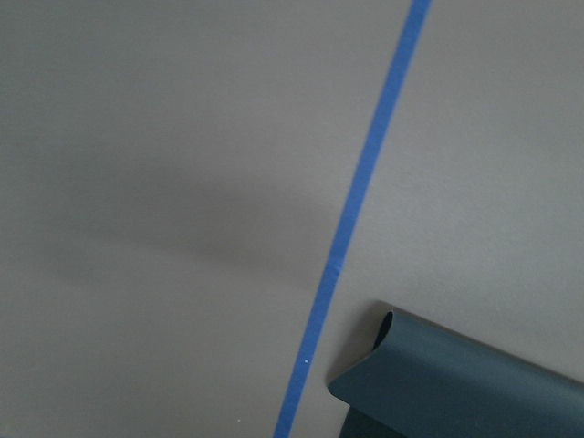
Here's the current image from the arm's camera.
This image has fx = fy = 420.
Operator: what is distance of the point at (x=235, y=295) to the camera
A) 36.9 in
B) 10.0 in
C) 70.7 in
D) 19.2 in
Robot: B
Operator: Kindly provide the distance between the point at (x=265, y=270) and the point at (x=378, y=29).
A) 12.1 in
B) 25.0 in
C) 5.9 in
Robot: C
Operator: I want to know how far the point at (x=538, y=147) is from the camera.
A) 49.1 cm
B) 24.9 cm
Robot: B
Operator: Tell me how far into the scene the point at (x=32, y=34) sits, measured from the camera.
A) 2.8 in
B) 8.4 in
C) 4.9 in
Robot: B
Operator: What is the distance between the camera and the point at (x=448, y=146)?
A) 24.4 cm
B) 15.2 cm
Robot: A
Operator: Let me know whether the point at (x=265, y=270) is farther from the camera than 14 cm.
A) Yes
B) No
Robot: A
